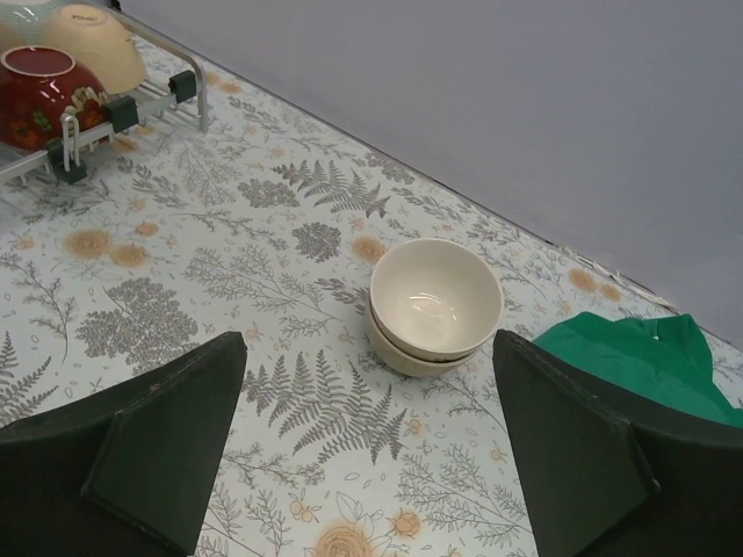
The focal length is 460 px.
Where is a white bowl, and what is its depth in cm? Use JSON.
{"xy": [437, 296], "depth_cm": 44.2}
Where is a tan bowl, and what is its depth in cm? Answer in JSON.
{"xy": [81, 29], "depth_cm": 48.1}
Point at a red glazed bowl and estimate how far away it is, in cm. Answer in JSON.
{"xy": [44, 84], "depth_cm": 41.1}
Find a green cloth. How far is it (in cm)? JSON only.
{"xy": [656, 359], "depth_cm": 43.8}
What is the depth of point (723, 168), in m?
0.506
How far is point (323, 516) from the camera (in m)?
0.340
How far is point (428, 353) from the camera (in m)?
0.363
